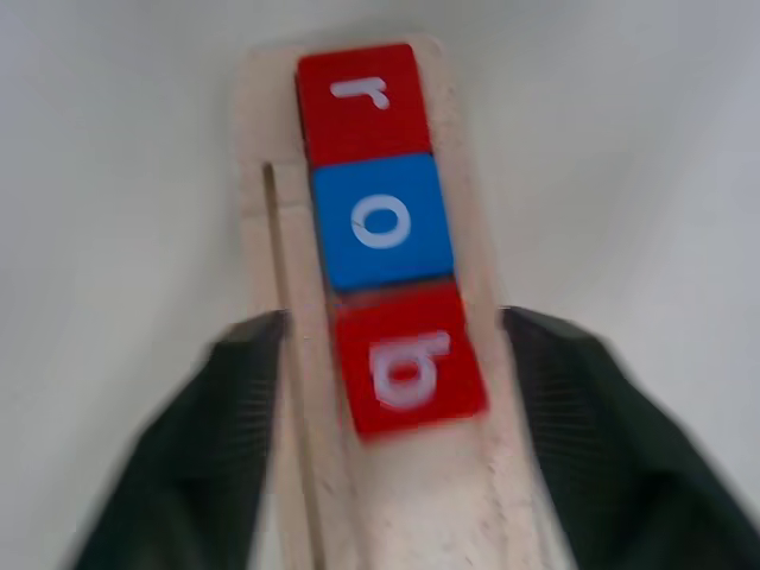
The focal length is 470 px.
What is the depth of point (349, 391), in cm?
10.1
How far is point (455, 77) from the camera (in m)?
0.13
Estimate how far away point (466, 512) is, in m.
0.10
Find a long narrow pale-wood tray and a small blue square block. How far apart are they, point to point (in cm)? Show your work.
Long narrow pale-wood tray: pixel (436, 498), depth: about 10.5 cm
Small blue square block: pixel (381, 214), depth: about 10.9 cm
Difference across the image: about 6.5 cm
Depth difference = 10.9 - 10.5 = 0.4 cm
Total distance = sqrt(difference across the image^2 + depth difference^2) = sqrt(6.5^2 + 0.4^2) = 6.5 cm
